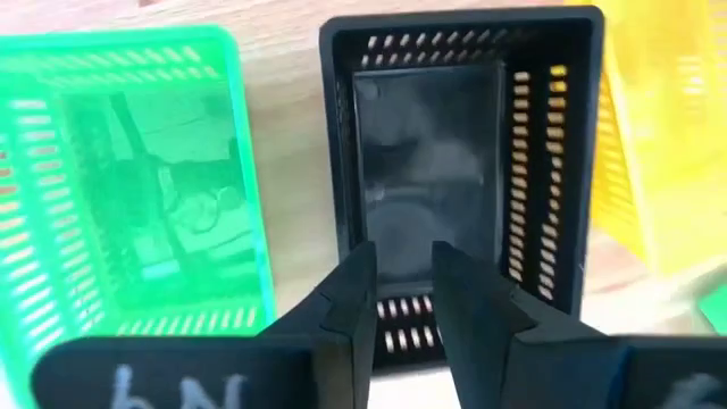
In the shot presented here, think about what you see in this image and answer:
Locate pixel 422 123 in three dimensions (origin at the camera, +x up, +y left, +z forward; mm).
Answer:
(43, -32, 204)

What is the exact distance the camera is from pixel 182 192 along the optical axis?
209mm

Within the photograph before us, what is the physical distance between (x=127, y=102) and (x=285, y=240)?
0.389ft

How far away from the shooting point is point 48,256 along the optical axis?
0.174 meters

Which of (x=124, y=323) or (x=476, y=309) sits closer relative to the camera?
(x=476, y=309)

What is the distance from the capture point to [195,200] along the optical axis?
21.1 centimetres

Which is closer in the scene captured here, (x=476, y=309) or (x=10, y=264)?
(x=476, y=309)

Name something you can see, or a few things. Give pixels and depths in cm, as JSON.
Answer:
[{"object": "green basket", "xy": [138, 170], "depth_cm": 20.4}, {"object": "black basket", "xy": [432, 170], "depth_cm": 21.0}]

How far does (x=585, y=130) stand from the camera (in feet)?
0.489

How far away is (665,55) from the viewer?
21.8 cm

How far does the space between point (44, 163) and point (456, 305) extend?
20.8 centimetres

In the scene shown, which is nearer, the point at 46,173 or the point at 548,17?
the point at 548,17

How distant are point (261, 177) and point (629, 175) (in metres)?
0.197

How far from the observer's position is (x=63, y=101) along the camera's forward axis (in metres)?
0.185

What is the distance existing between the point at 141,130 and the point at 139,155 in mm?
14

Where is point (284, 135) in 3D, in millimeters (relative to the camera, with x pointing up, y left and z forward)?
(40, 50, 228)

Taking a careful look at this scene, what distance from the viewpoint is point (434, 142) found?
207 millimetres

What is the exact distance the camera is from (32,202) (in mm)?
170
